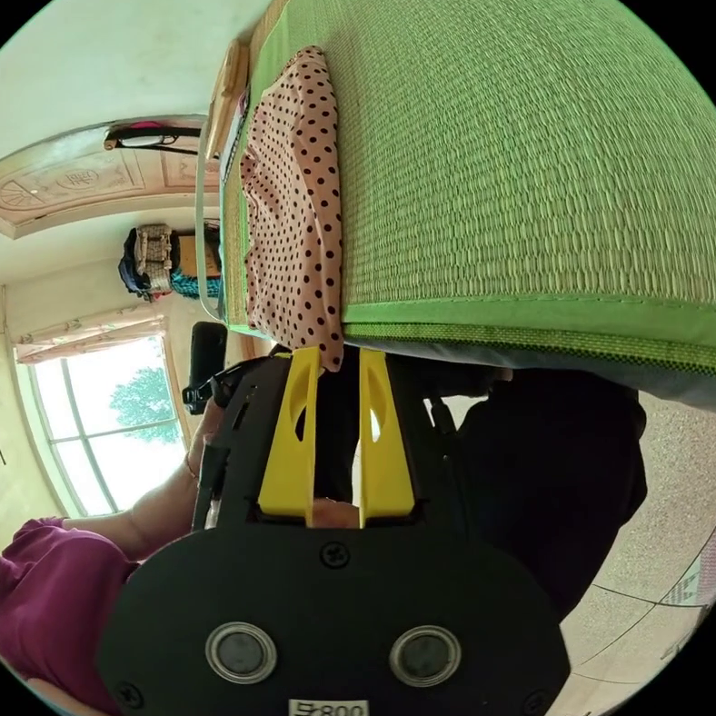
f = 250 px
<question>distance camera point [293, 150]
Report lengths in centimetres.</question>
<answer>Roughly 22.8 centimeters.</answer>
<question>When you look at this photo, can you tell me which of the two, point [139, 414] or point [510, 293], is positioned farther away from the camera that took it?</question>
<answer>Point [139, 414].</answer>
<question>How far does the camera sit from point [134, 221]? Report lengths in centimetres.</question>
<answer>Roughly 136.9 centimeters.</answer>
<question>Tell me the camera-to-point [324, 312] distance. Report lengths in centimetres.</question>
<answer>Roughly 23.8 centimeters.</answer>
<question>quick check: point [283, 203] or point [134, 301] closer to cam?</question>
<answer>Point [283, 203].</answer>
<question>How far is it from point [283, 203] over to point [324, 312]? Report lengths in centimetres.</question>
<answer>Roughly 17.5 centimeters.</answer>
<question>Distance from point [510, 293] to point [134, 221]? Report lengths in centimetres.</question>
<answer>Roughly 251.6 centimeters.</answer>
